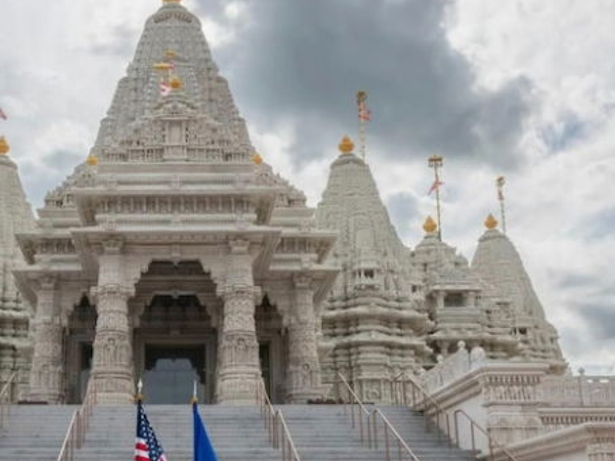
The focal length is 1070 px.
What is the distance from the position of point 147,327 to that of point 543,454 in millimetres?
18636

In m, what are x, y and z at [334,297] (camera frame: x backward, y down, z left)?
(-43.57, 2.73, -1.09)

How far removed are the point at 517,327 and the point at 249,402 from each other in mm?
28562

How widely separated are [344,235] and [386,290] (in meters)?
3.40

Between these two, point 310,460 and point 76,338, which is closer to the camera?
point 310,460

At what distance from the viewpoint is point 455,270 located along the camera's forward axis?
4988 centimetres

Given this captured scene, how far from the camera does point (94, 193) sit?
29151mm

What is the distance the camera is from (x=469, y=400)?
21801mm

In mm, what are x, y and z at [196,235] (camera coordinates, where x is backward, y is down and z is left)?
(-28811, 130, 3017)

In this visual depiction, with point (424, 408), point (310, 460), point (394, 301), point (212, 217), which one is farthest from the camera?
point (394, 301)

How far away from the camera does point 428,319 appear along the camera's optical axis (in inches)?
1828

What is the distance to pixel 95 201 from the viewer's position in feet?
96.6

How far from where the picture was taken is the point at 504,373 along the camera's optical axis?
69.1 ft

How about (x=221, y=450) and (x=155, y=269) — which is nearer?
(x=221, y=450)

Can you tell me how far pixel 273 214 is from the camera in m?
35.3

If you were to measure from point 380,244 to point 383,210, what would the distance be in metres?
3.99

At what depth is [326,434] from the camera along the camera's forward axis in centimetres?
2221

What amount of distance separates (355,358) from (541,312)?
17.2m

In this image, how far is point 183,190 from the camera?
96.8 feet

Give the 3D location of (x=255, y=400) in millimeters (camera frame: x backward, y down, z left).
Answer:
(-27564, 4400, 1334)

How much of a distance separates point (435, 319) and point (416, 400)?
21917 millimetres

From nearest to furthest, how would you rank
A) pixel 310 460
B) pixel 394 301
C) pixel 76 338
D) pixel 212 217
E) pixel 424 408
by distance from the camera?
1. pixel 310 460
2. pixel 424 408
3. pixel 212 217
4. pixel 76 338
5. pixel 394 301
